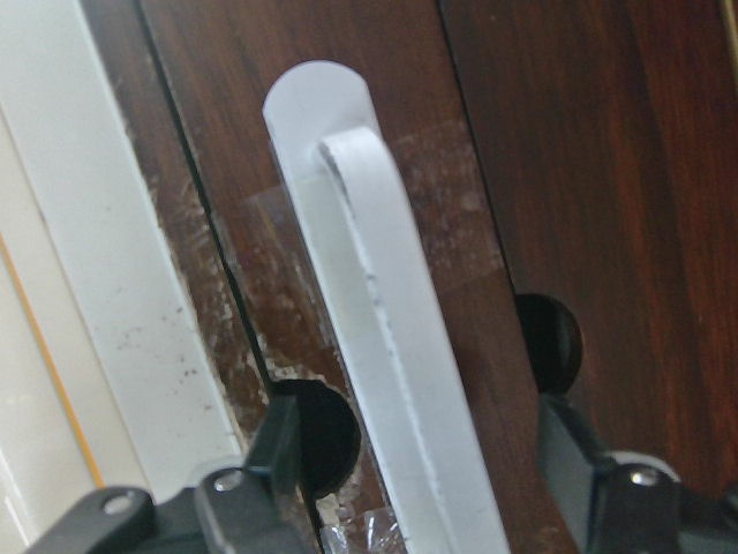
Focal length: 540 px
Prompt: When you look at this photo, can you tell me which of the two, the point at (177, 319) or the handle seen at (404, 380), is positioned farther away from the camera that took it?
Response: The point at (177, 319)

